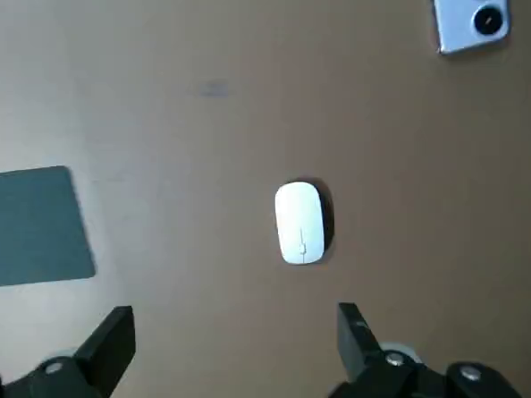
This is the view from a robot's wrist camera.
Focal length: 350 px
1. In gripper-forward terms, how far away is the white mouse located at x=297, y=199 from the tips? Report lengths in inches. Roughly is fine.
12 in
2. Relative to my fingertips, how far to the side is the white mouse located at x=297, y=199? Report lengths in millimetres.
Right by 58 mm
